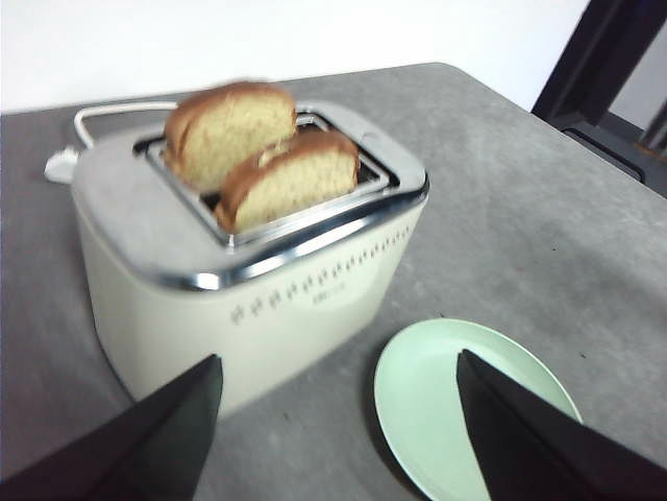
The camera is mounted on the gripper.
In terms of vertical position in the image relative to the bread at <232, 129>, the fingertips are further down.
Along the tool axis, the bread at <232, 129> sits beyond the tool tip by 0.24m.
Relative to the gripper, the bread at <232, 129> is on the left.
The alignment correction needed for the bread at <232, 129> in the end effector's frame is 0.08m left and 0.03m up.
